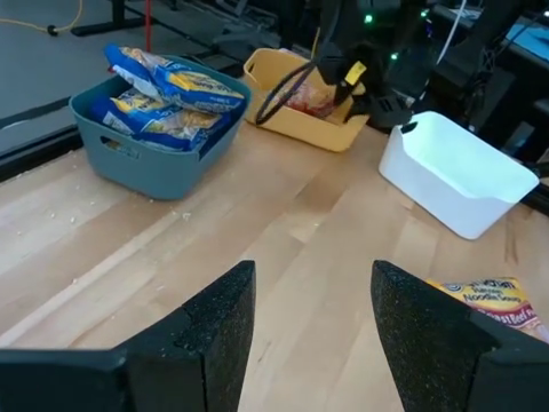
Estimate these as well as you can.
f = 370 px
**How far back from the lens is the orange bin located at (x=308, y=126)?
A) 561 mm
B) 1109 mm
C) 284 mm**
A)

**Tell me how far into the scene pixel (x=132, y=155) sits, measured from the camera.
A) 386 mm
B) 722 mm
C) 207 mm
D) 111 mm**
A)

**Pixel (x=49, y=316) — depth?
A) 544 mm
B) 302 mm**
B)

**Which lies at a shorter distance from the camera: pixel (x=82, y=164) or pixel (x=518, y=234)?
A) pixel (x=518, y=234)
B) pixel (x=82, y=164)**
B)

